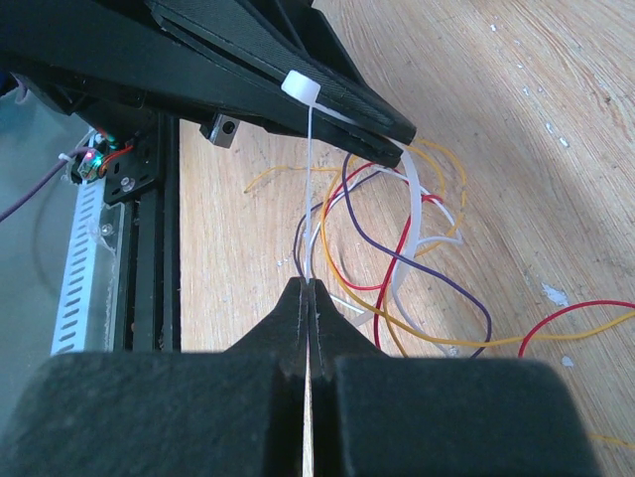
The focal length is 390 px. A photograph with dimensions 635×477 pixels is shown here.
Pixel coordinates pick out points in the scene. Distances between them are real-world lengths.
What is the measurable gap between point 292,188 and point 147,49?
0.213 metres

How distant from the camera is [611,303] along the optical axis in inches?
8.01

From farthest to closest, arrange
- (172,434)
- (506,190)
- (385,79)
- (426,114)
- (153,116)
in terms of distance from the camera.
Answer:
(153,116)
(385,79)
(426,114)
(506,190)
(172,434)

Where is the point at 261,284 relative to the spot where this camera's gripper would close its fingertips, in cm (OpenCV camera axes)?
(-3.8, 1.5, 14.4)

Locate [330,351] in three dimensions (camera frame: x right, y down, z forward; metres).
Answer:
(0.002, 0.023, 0.080)

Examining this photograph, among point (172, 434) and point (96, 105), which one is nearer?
point (172, 434)

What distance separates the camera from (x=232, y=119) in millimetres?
176

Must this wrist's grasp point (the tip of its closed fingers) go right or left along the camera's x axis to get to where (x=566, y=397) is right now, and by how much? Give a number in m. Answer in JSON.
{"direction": "right", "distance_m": 0.026}

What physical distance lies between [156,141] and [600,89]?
0.393 meters

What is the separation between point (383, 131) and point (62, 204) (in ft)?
1.485

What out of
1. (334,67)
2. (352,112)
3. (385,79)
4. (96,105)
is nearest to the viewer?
(352,112)

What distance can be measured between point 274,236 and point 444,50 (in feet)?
0.709

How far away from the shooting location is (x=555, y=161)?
25.1 centimetres

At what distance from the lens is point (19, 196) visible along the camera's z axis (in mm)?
487

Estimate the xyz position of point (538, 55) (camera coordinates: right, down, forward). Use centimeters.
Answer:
(16.6, -14.1, 29.4)

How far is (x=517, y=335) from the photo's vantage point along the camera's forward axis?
0.213 metres

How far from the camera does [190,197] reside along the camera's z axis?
0.368m

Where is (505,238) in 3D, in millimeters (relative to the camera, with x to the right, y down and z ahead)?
(115, -1, 240)

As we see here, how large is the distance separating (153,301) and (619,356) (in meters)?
0.316

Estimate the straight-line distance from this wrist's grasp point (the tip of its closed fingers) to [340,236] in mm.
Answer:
141

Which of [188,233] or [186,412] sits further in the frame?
[188,233]

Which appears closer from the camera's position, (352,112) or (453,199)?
(352,112)

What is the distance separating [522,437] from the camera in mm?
30

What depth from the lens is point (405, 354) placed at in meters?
0.229

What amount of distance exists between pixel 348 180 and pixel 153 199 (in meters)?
0.202

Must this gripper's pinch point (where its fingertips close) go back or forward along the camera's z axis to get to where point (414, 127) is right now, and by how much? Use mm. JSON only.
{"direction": "back", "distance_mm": 31}

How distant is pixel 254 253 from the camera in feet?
1.012
